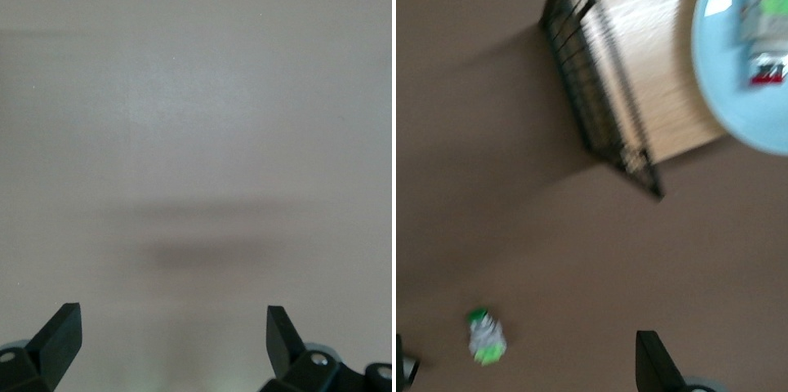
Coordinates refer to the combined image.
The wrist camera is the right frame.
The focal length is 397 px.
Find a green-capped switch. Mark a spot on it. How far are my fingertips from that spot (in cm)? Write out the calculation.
Where the fingertips would meet: pixel (522, 341), depth ≈ 16.4 cm
Green-capped switch: pixel (487, 337), depth ≈ 49.9 cm
Forward = object depth - fingertip depth = 49.9 - 16.4 = 33.5 cm
Right of the fingertips ≈ -6.5 cm
Down from the fingertips ≈ 12.1 cm
Straight-line distance = √(forward² + right² + down²) = √(33.5² + (-6.5)² + 12.1²) = 36.2 cm
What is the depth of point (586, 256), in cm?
51.0
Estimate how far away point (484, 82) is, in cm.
44.9
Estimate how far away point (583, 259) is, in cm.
51.1
